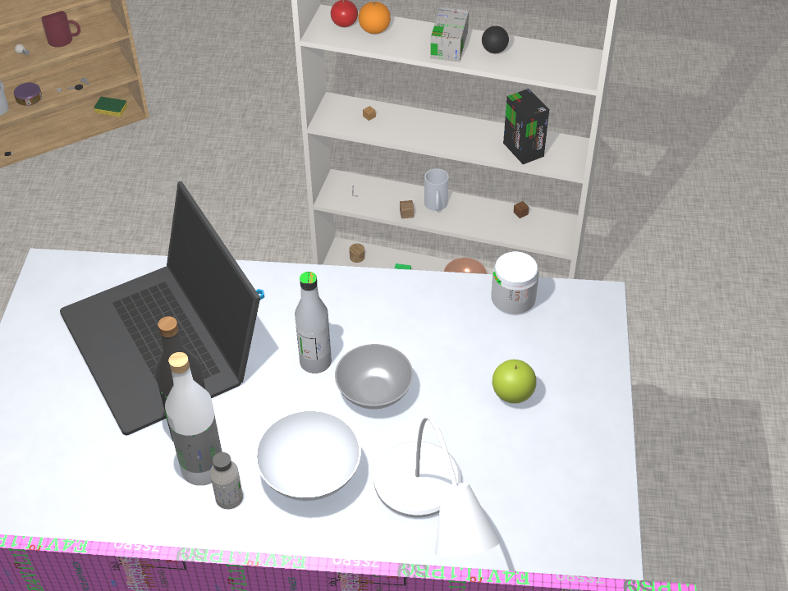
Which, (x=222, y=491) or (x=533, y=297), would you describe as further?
(x=533, y=297)

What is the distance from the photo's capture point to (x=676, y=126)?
406.7 cm

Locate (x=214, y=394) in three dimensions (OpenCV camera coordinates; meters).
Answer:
(-0.328, 0.181, 2.177)

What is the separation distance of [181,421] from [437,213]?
5.187 ft

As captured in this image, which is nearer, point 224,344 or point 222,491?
point 222,491

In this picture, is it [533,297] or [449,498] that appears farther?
[533,297]

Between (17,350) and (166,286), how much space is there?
0.306 metres

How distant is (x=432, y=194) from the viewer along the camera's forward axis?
3.326 metres

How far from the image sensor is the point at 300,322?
6.957 feet

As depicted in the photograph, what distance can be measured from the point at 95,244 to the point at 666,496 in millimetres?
1881

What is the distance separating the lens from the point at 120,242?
12.188 ft

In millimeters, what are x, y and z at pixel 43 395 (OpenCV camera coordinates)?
(-645, 184, 2189)

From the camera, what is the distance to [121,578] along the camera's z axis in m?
1.653

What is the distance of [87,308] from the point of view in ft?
7.595

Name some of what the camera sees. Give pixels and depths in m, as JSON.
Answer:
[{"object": "bowl", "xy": [308, 455], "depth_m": 2.092}]

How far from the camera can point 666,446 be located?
318.9 cm

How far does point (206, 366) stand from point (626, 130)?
7.470ft

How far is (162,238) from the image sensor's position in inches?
146.69
